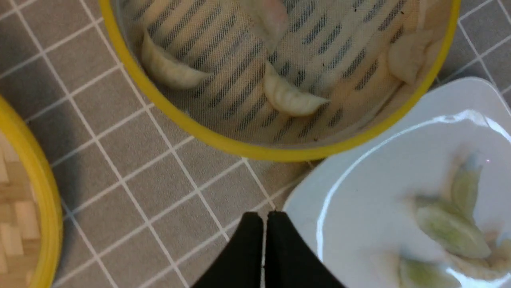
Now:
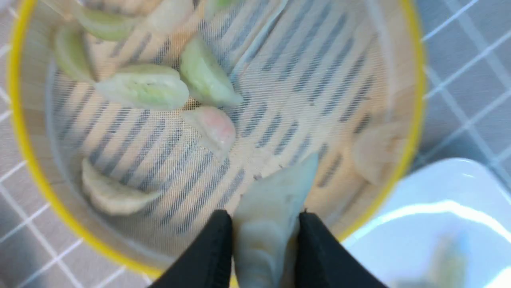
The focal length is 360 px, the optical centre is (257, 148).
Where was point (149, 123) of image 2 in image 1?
[206, 5]
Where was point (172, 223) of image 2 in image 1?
[220, 107]
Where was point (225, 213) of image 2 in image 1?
on the gripper
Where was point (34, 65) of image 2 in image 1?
out of view
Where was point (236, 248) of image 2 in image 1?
on the gripper
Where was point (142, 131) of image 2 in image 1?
[198, 14]
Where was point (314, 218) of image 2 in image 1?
on the gripper
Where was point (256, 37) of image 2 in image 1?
out of view
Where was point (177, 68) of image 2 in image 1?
out of view
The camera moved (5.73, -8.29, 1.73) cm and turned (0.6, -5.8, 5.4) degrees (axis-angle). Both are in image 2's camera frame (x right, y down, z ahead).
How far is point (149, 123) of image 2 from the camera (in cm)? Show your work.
In image 1: (206, 5)
Lens distortion: small
Corrected for the turn = (206, 5) rotated by (-0.6, 5.8, -5.4) degrees = (230, 15)
Disparity in y = 15 - 123 = -108 px
Pixels from centre = 15 - 148 = -133 px
Depth = (focal length * move down - pixels from centre * move ahead) / disparity = (360 * (-8.29) - (-133) * 1.73) / (-108) = (-2984.4 - (-230.09)) / (-108) = -2754.31 / (-108) = 25.5 cm
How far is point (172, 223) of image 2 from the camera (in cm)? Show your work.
In image 1: (220, 107)
Lens distortion: small
Corrected for the turn = (220, 107) rotated by (-0.6, 5.8, -5.4) degrees = (253, 113)
Disparity in y = 113 - 223 = -110 px
Pixels from centre = 113 - 148 = -35 px
Depth = (focal length * move down - pixels from centre * move ahead) / disparity = (360 * (-8.29) - (-35) * 1.73) / (-110) = (-2984.4 - (-60.55)) / (-110) = -2923.85 / (-110) = 26.6 cm
